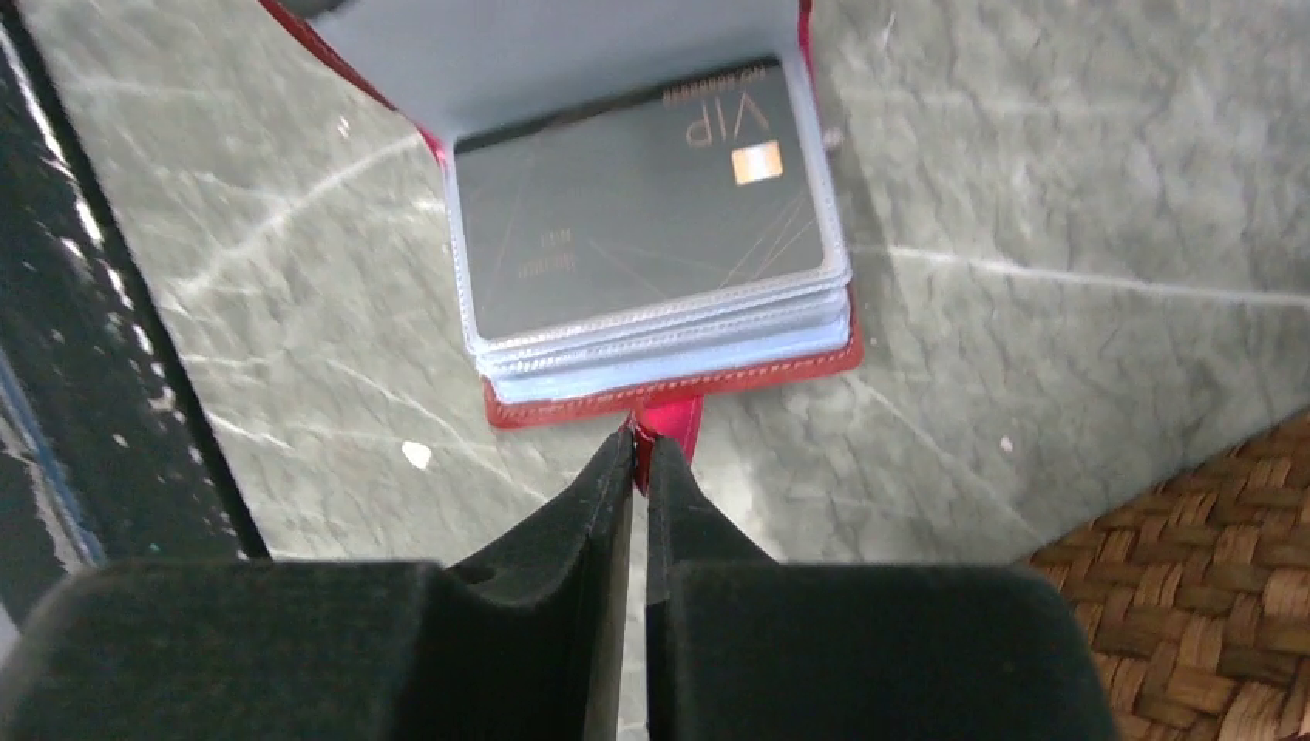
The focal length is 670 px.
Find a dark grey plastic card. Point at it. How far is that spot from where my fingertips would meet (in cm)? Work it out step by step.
Where the fingertips would meet: pixel (641, 451), depth ≈ 14.9 cm
Dark grey plastic card: pixel (638, 201), depth ≈ 16.2 cm
Ahead = object depth - fingertip depth = 16.2 - 14.9 = 1.3 cm
Right of the fingertips ≈ -0.1 cm
Down from the fingertips ≈ -5.9 cm
Straight-line distance = sqrt(ahead^2 + right^2 + down^2) = sqrt(1.3^2 + (-0.1)^2 + (-5.9)^2) = 6.0 cm
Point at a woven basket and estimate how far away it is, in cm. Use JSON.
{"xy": [1181, 578], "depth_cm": 15.4}
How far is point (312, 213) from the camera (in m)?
0.206
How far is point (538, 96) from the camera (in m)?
0.162
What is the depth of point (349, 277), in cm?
20.9
